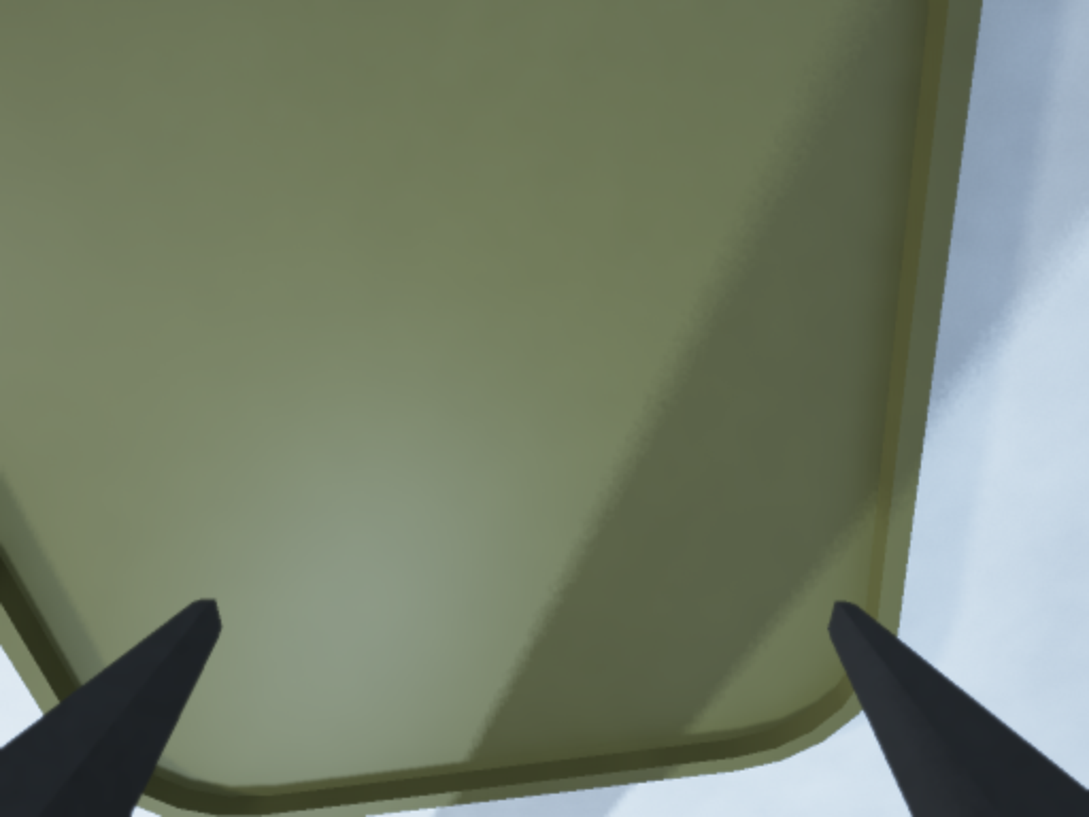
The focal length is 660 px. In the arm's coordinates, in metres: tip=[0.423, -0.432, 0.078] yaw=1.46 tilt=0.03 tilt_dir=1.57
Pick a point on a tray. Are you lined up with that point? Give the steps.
Tray: at (468, 375)
Spot straight below the gripper: (521, 368)
Error right in the picture: about -0.014 m
Error up in the picture: about -0.003 m
Picture right, in the arm's axes = (cos(yaw), sin(yaw)) = (cos(1.46), sin(1.46)) = (0.111, 0.994)
Picture up, in the arm's axes = (-sin(yaw), cos(yaw)) = (-0.994, 0.111)
Move = error right * picture right + error up * picture up = -0.014 * (0.111, 0.994) + (-0.003) * (-0.994, 0.111) = (0.001, -0.014) m
Goal = tip + move = (0.423, -0.432) + (0.001, -0.014) = (0.424, -0.446) m
Length of the move = sqrt(0.001^2 + (-0.014)^2) = 0.014 m
Lined up (within 0.02 m)? 0.014 < 0.02, so yes
